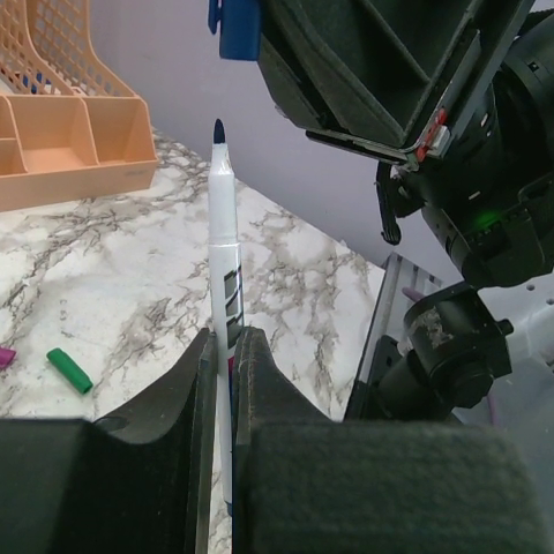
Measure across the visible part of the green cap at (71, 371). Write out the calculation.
Actual size: about 4.3 cm
Edge pixels: (52, 351), (89, 390)
Size in the image = sqrt((89 - 52)^2 + (390 - 351)^2) = 54 px
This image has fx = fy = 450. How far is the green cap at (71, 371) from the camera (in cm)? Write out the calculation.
Depth = focal length * actual size / size in the image = 450 * 4.3 / 54 = 35.8 cm
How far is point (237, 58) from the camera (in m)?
0.12
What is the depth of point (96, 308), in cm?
40.4
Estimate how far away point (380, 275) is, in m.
0.66
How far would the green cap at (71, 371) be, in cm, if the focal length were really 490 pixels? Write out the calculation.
Depth = focal length * actual size / size in the image = 490 * 4.3 / 54 = 39.0 cm
